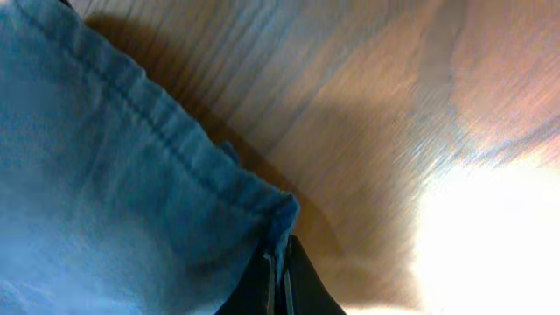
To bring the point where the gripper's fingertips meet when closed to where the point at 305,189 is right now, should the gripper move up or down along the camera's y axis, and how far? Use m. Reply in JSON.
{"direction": "up", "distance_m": 0.023}

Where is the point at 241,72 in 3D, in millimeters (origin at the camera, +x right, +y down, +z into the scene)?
(-13, -30, 103)

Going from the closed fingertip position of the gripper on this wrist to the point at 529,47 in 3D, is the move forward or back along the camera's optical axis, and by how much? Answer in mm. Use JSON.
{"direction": "back", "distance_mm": 17}

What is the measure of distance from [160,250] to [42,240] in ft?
0.208

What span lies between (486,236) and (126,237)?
13.1 cm

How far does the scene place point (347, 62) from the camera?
0.301ft

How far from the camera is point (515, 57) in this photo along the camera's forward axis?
78mm

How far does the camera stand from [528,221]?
0.082m

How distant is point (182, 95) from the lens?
111 mm

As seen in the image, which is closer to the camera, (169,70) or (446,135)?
(446,135)

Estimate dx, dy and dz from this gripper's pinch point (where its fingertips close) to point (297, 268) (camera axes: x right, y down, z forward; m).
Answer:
(0.005, -0.007, -0.025)

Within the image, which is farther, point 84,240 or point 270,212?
point 84,240

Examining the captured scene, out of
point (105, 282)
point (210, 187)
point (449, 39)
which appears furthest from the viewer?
point (105, 282)

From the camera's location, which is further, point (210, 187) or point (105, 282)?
point (105, 282)

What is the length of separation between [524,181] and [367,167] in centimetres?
4.4

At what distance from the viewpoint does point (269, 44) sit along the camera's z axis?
9.9cm

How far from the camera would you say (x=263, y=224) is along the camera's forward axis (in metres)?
0.103

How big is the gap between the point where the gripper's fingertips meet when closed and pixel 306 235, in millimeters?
15

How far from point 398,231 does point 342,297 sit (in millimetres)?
32

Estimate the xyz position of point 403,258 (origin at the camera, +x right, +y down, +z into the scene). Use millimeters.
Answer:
(42, 34, 94)

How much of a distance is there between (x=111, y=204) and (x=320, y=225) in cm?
8.5

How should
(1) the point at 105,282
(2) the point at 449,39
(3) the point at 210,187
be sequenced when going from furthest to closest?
(1) the point at 105,282 → (3) the point at 210,187 → (2) the point at 449,39

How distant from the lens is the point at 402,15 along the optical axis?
0.280 ft

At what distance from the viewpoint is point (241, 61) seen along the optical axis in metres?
0.102

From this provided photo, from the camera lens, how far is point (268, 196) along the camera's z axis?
0.333ft

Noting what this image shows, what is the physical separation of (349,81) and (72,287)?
0.509 ft

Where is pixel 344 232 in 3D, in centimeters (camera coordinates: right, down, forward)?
(2.3, 2.6, 9.8)
